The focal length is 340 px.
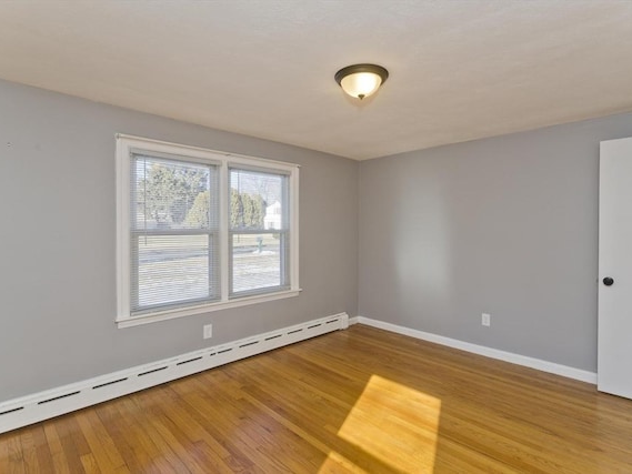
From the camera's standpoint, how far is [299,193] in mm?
4211

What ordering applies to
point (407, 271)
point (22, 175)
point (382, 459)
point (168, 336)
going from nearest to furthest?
point (382, 459)
point (22, 175)
point (168, 336)
point (407, 271)

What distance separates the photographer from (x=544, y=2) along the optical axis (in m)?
1.51

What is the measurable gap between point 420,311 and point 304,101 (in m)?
2.94

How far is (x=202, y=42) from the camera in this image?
189 cm

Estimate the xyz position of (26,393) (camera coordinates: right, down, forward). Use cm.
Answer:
(-205, 111, 247)

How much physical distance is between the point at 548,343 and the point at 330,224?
9.03ft

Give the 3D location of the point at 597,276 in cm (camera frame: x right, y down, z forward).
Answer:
(253, 36, 299)

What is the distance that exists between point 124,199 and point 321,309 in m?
2.66

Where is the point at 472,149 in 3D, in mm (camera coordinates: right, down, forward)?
(1772, -991, 3790)

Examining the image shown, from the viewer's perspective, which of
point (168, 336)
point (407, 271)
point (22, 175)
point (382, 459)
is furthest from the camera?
point (407, 271)

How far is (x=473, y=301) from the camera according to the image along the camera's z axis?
3.81 m

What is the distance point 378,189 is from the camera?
4742 mm

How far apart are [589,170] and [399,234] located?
2.10 m

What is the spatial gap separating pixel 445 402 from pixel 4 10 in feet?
11.9

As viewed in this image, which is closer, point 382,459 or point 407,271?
point 382,459

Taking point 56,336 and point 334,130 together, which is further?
point 334,130

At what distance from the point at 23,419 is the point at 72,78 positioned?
2383 mm

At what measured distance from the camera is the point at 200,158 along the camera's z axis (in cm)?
333

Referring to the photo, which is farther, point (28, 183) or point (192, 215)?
point (192, 215)

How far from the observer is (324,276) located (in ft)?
15.0

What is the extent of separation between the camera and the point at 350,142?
398 cm

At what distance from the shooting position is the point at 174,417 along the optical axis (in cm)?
254
